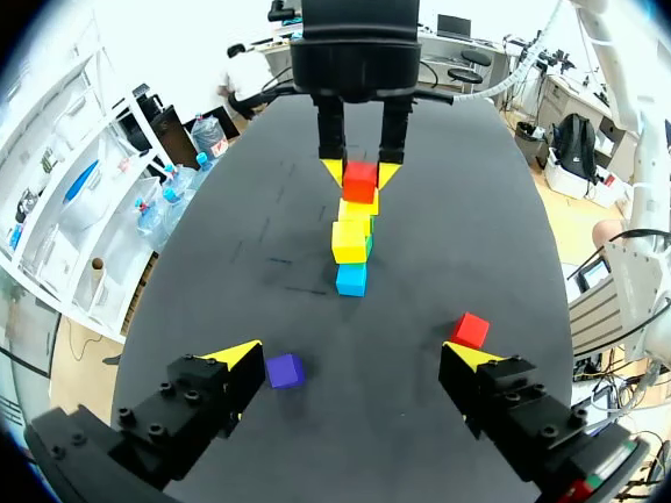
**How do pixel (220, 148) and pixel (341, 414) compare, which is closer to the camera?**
pixel (341, 414)

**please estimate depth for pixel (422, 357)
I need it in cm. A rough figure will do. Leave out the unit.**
24

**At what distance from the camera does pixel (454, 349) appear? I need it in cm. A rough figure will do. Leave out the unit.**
9

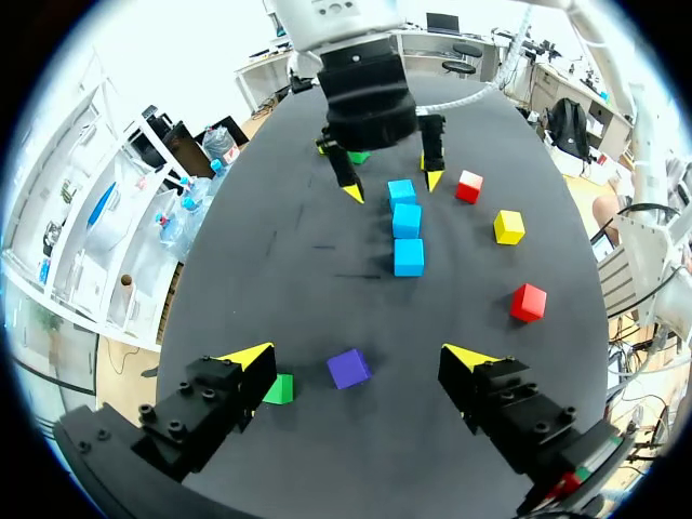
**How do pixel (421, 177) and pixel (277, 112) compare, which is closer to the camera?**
pixel (421, 177)

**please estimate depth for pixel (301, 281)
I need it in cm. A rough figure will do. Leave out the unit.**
27

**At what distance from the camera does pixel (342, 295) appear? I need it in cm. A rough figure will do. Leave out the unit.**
25

